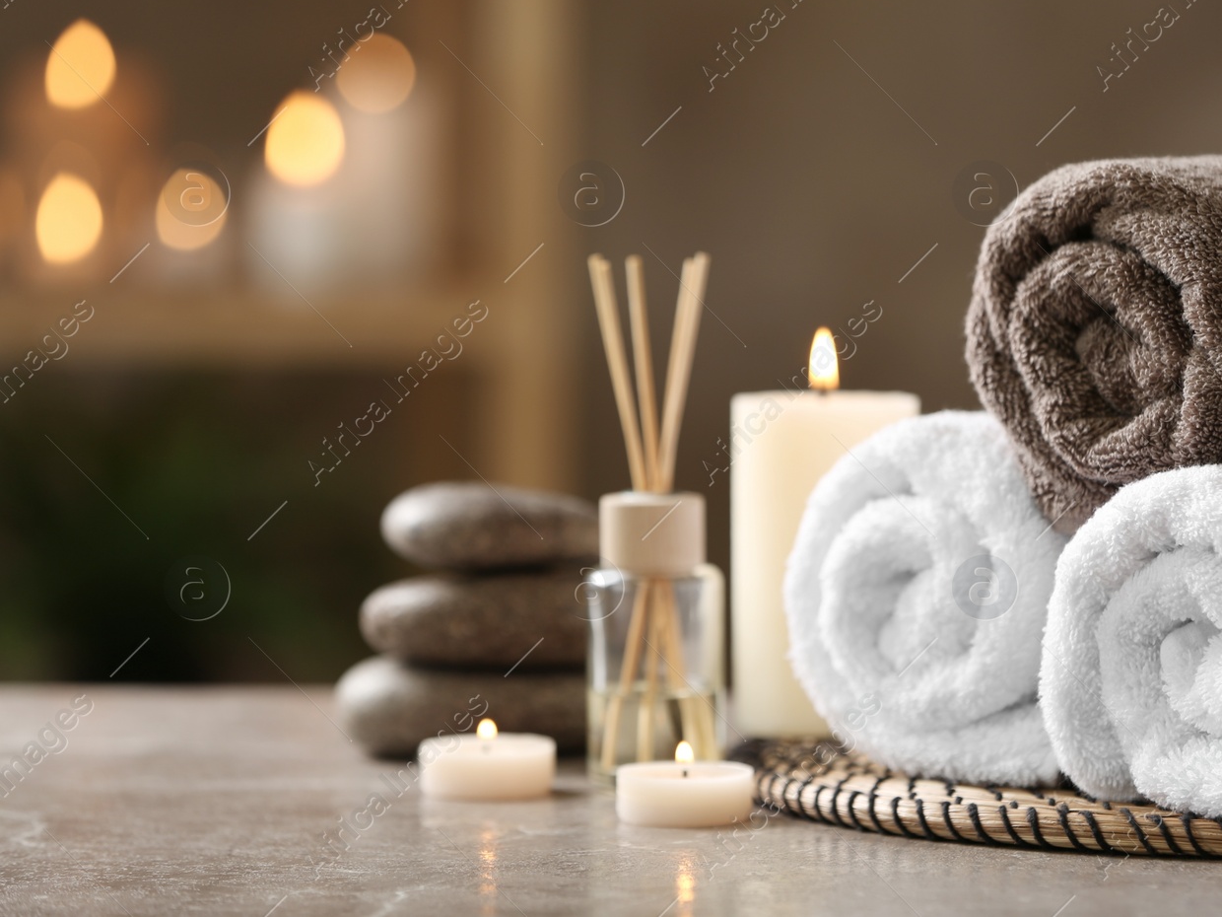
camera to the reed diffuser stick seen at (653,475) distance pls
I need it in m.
0.70 m
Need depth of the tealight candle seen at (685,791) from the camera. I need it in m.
0.63 m
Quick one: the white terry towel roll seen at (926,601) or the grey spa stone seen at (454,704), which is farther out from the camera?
the grey spa stone
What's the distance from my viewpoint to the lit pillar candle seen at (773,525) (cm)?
72 cm
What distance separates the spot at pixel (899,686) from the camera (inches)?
25 in
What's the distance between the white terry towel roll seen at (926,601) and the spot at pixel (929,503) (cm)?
3 cm
